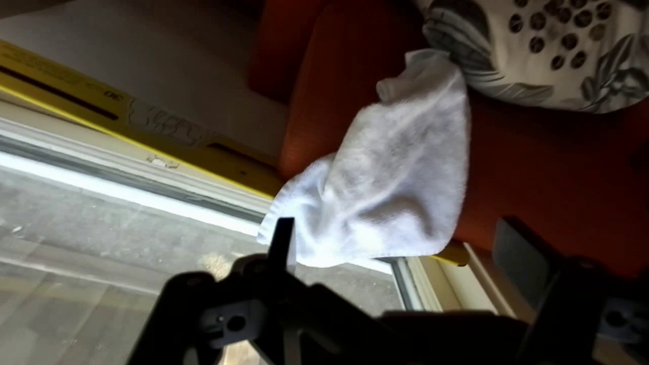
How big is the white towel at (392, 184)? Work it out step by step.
Actual size ~ 25.1 cm
Endpoints: (318, 266), (467, 103)
Apparent size = sqrt((467 - 318)**2 + (266 - 103)**2) = 221 px
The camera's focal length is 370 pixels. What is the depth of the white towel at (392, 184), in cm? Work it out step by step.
Distance from the camera = focal length * actual size / apparent size = 370 * 25.1 / 221 = 42.0 cm
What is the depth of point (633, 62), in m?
0.466
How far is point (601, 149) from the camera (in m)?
0.547
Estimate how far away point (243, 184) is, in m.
0.406
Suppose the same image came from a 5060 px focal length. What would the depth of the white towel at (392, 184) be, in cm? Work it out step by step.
Distance from the camera = focal length * actual size / apparent size = 5060 * 25.1 / 221 = 574.7 cm
